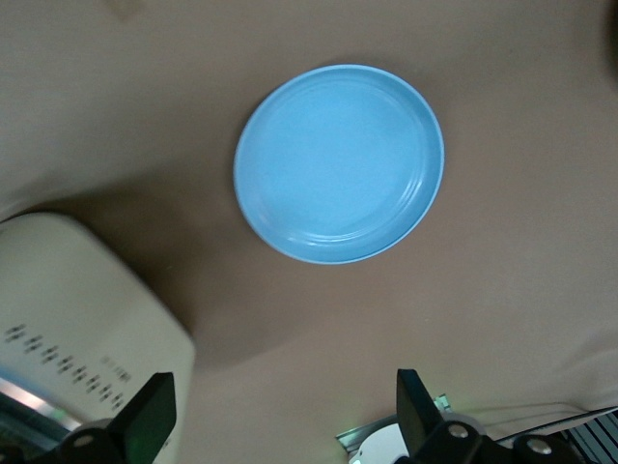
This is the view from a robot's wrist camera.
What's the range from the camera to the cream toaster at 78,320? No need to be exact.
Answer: 12 inches
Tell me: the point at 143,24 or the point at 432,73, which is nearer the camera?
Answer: the point at 143,24
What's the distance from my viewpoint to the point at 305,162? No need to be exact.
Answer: 14 inches
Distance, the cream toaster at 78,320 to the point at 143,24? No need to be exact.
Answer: 9 inches
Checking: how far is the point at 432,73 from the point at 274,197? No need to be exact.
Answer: 7 inches
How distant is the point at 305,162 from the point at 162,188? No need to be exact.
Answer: 6 inches
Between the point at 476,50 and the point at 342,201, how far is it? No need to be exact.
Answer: 7 inches
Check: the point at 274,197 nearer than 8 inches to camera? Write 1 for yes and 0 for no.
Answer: 0
